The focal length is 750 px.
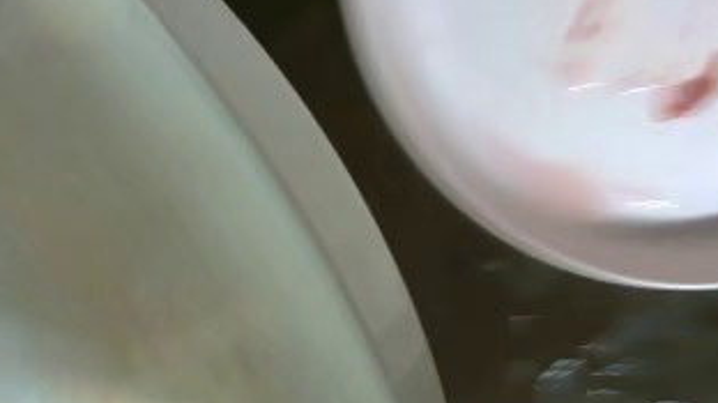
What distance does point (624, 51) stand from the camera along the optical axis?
0.209 m

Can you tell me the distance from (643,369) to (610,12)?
0.108 m

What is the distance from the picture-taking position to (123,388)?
0.429 feet

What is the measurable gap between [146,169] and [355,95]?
4.78 inches

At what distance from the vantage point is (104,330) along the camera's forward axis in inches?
5.04

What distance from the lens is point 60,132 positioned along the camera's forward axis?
0.384 ft

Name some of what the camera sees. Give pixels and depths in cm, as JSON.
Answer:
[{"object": "smeared plate", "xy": [712, 28], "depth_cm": 20.3}]

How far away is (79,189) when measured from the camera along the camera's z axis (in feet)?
0.393

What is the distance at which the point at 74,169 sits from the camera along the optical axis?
0.119m

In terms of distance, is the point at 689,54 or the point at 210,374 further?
the point at 689,54

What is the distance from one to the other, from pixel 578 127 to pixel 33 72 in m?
0.148

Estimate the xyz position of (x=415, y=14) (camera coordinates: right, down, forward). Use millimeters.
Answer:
(16, -51, 209)

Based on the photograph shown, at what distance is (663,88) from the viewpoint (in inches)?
8.22

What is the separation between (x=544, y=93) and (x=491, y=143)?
0.021 m

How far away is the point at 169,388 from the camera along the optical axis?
0.125 m

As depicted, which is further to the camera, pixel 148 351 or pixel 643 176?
pixel 643 176

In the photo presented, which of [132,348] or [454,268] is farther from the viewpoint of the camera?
[454,268]

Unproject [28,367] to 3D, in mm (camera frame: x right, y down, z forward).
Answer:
(-59, 30, 140)
